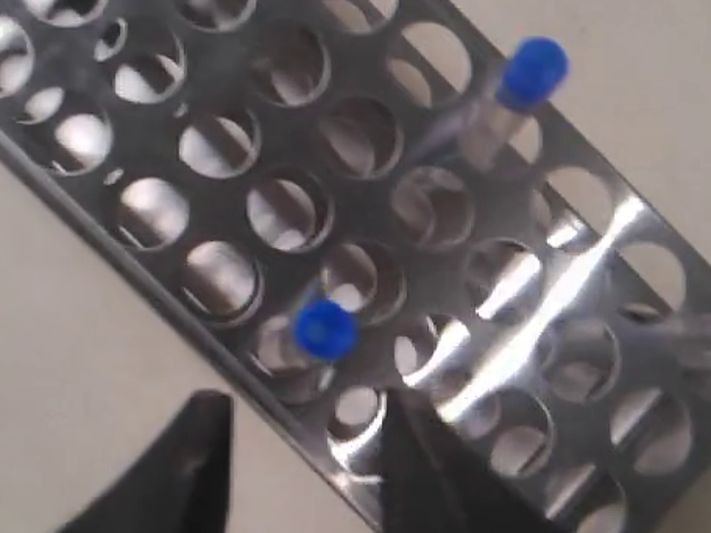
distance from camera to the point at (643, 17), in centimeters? 30.0
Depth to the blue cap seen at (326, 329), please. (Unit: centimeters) 15.7
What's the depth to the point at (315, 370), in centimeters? 19.2
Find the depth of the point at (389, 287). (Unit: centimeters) 19.9
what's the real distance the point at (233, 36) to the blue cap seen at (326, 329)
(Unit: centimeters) 8.4
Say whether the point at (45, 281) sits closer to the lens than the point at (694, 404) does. Nope
